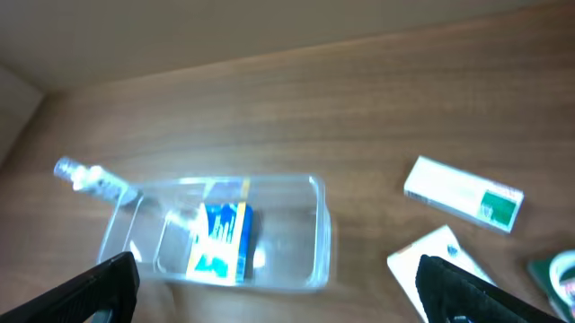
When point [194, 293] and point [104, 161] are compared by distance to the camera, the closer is point [194, 293].
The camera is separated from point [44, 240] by 23.3 inches.
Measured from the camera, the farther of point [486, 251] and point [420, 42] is point [420, 42].
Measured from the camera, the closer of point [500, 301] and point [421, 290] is point [500, 301].
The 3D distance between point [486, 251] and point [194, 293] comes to 15.6 inches.
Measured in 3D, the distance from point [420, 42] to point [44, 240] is 32.5 inches.
